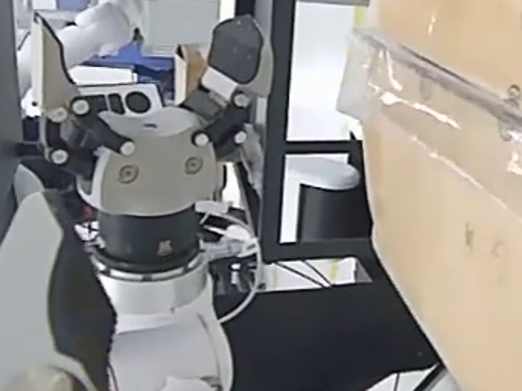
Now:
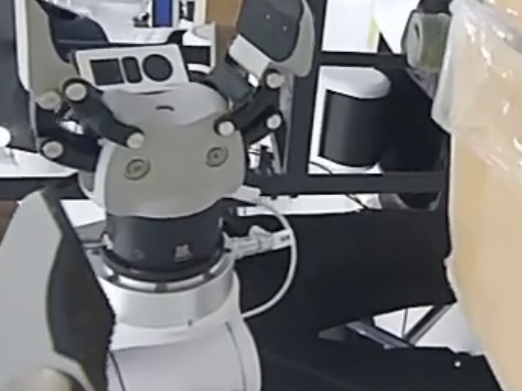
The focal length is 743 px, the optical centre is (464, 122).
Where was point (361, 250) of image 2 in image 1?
[336, 320]
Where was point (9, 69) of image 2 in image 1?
[6, 169]
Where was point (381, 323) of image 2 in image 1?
out of view
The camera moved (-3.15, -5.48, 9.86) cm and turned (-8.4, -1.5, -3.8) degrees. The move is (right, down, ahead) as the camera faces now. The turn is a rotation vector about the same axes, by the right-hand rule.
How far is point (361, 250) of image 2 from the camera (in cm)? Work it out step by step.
Match in image 1: (336, 320)
Lens distortion: small
Corrected for the turn = (336, 320) rotated by (8.4, 1.5, 3.8) degrees = (350, 199)
Disparity in y = 199 − 250 = -51 px
Pixels from centre = 199 − 122 = 77 px
Depth = (focal length × move down − pixels from centre × move ahead) / disparity = (743 × (-5.48) − 77 × 9.86) / (-51) = (-4071.64 − 759.22) / (-51) = -4830.86 / (-51) = 94.7 cm
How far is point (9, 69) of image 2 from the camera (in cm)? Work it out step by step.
Match in image 1: (6, 169)
Lens distortion: small
Corrected for the turn = (6, 169) rotated by (8.4, 1.5, 3.8) degrees = (32, 31)
Disparity in y = 31 − 69 = -38 px
Pixels from centre = 31 − 122 = -91 px
Depth = (focal length × move down − pixels from centre × move ahead) / disparity = (743 × (-5.48) − (-91) × 9.86) / (-38) = (-4071.64 − (-897.26)) / (-38) = -3174.38 / (-38) = 83.5 cm
